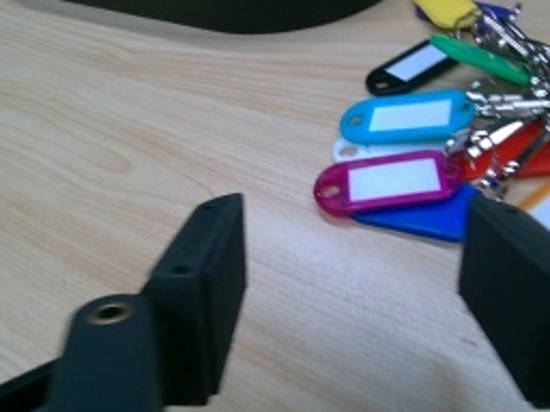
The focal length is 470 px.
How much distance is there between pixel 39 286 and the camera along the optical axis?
16.0 cm

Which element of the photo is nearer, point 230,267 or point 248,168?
point 230,267

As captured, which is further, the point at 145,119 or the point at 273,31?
the point at 273,31

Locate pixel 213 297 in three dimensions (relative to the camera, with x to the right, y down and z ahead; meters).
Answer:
(-0.009, 0.014, 0.074)

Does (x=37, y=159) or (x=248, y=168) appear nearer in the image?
(x=248, y=168)

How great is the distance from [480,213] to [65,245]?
140mm

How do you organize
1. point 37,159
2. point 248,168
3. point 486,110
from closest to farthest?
point 486,110 < point 248,168 < point 37,159

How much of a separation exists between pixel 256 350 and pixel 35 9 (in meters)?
0.277

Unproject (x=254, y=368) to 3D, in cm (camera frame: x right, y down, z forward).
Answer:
(-0.5, 4.4, 12.6)

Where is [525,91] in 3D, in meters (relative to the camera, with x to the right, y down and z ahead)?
(0.089, -0.041, 0.158)

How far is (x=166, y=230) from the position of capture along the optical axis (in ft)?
0.539

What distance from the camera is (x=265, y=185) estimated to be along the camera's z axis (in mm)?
169

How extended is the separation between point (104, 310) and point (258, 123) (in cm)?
13.2

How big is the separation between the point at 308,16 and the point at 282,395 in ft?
0.583

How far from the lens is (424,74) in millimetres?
185

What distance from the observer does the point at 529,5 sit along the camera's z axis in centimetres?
21.1

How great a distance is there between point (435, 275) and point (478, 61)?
8.5 cm

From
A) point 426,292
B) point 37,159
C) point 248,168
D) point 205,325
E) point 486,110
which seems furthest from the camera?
point 37,159

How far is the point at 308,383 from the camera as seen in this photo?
12.1 centimetres

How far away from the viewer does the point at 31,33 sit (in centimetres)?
28.2

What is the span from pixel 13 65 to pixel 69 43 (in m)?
0.030

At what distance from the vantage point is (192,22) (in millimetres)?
251

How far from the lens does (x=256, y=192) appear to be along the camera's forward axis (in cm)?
16.8
